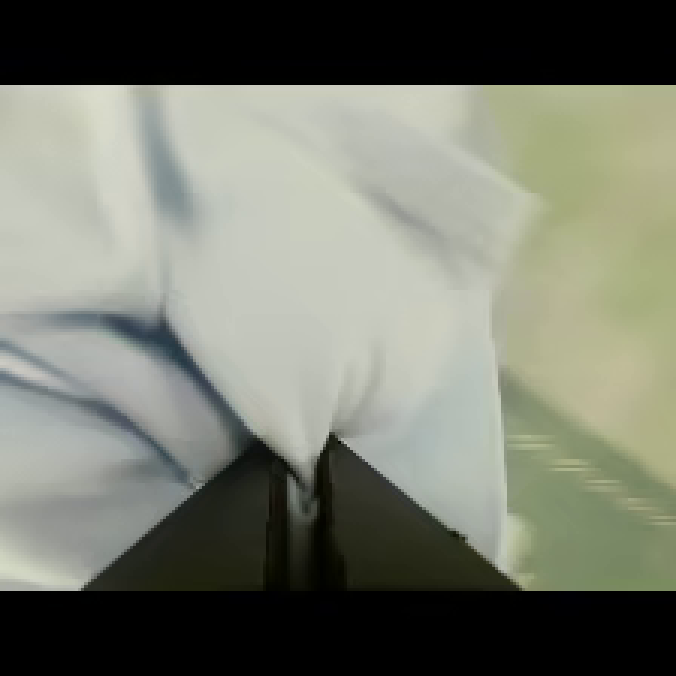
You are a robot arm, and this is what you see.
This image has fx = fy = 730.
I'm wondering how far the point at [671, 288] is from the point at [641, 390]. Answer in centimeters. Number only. 5.5
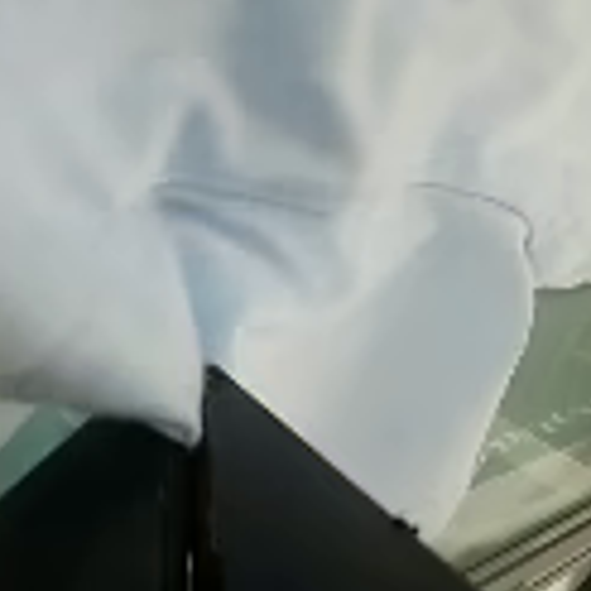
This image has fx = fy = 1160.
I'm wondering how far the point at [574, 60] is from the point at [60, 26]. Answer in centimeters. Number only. 14.9
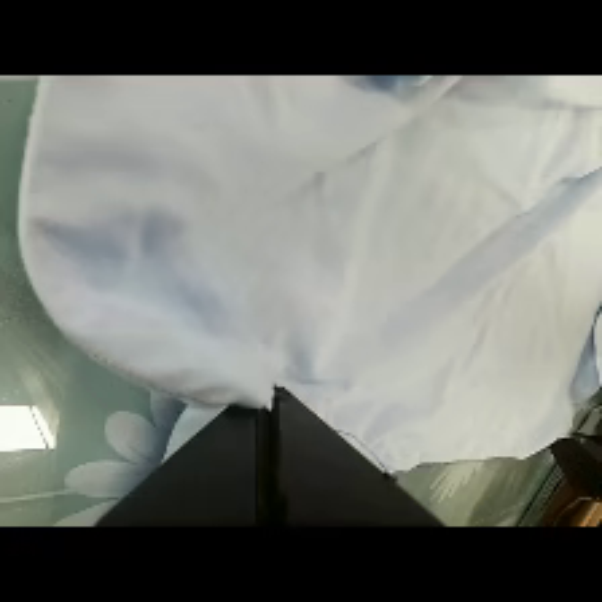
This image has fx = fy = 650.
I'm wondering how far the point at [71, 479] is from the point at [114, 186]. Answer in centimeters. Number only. 9.7
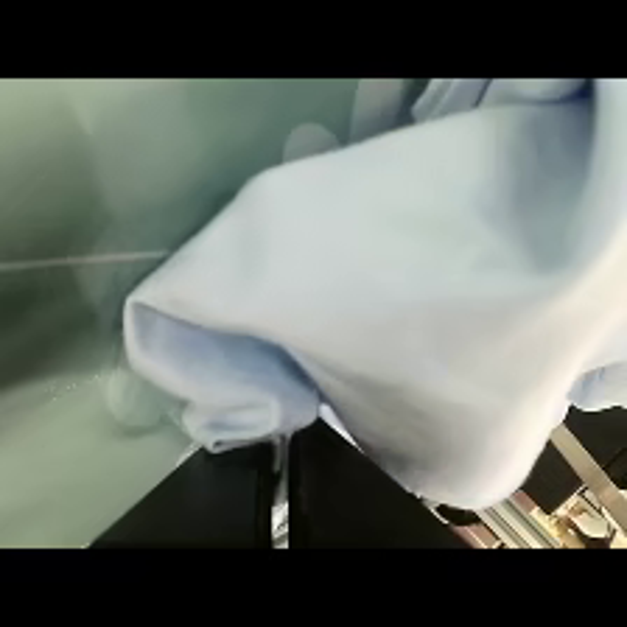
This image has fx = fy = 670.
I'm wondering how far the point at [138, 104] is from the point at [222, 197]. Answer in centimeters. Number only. 3.0
